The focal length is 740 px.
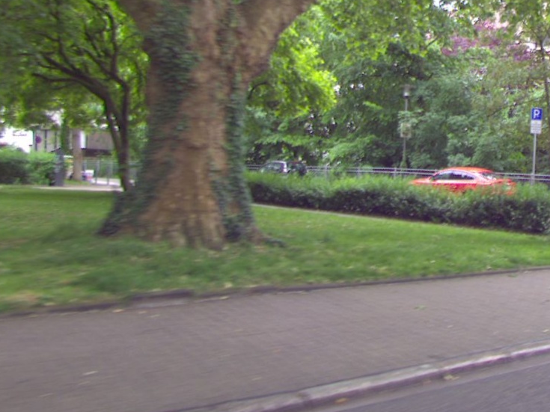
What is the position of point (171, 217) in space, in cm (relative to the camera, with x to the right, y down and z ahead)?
(-127, 14, 984)

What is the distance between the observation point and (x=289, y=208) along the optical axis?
2152cm

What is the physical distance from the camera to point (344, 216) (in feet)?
60.5

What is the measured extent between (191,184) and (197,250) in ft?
2.93

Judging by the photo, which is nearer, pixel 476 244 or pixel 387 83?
pixel 476 244

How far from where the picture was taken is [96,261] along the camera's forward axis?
883 cm

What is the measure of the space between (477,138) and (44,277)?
901 inches

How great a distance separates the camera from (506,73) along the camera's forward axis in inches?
1028

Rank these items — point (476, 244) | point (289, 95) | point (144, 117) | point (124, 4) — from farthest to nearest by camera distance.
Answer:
point (289, 95), point (476, 244), point (144, 117), point (124, 4)

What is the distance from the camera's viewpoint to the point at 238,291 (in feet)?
26.9

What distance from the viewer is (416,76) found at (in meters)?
33.7

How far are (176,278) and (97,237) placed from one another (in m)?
2.22

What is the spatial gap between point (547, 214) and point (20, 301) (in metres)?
13.0

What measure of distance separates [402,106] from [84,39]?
15416 millimetres

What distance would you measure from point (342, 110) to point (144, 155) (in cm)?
2727

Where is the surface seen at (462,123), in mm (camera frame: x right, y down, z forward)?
(8130, -3457, 31421)

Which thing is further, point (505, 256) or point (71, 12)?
point (71, 12)

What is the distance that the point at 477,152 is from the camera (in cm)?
2810

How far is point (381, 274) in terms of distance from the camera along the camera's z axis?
365 inches

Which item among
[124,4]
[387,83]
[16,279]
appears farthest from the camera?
[387,83]

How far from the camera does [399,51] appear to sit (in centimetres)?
3273

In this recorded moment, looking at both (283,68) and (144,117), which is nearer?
(144,117)

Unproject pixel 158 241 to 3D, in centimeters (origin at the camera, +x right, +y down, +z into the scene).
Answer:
(-140, 42, 961)
